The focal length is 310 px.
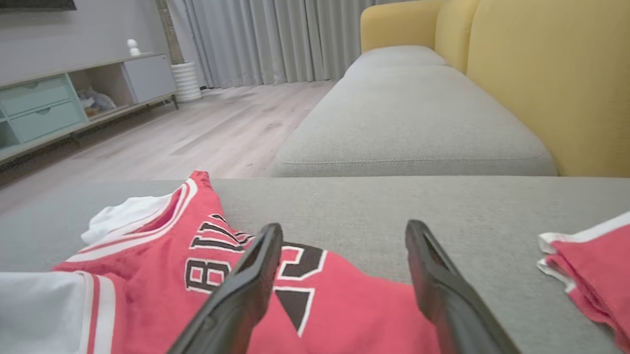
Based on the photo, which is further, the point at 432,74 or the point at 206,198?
the point at 432,74

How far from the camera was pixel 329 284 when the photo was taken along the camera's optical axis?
0.189 meters

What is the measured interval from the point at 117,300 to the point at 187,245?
0.061 m

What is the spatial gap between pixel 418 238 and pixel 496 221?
229mm

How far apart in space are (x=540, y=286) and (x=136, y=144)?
232.2 centimetres

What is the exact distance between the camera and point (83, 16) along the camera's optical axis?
8.112ft

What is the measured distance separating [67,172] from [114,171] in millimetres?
341

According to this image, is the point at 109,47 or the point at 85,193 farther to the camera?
the point at 109,47

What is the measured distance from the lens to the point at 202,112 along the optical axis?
2.777 metres

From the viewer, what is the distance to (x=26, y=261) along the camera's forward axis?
327mm

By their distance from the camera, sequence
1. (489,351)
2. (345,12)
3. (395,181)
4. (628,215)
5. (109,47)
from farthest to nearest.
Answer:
(345,12)
(109,47)
(395,181)
(628,215)
(489,351)

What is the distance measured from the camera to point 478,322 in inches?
2.45

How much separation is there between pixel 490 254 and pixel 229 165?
4.758 ft

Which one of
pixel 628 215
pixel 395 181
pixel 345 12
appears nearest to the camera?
pixel 628 215

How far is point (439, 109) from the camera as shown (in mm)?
702

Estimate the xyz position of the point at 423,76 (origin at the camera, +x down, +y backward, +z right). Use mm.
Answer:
(-371, -1135, 400)

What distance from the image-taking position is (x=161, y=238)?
291mm

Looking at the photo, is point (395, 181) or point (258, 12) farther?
point (258, 12)

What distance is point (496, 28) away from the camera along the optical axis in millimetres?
979

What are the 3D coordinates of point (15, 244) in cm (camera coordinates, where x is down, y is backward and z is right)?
(8.0, -37.1, -35.8)

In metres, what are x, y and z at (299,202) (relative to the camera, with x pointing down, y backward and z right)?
(0.030, -0.359, -0.018)

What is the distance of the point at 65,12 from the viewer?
2.338 m

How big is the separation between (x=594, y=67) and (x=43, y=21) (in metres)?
2.959
